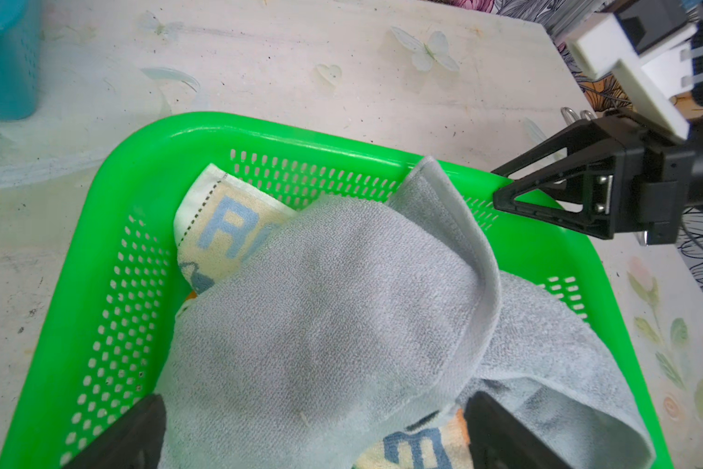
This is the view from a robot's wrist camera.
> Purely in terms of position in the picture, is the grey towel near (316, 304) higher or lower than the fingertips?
Higher.
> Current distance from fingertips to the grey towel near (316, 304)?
3in.
